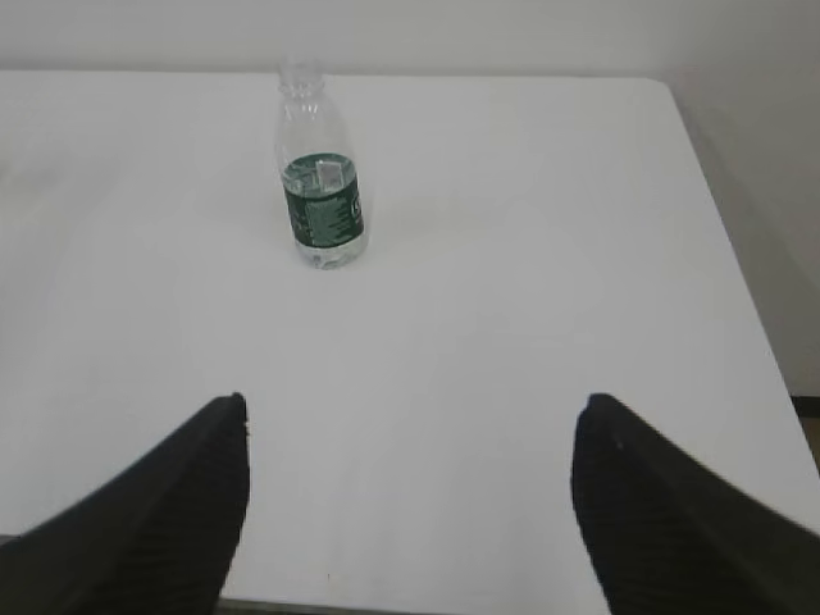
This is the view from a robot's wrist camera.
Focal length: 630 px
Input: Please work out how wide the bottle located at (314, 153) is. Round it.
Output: roughly 6 cm
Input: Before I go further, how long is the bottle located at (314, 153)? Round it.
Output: It's 17 cm long.
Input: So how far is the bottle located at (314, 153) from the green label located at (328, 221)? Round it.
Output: Just about 6 cm.
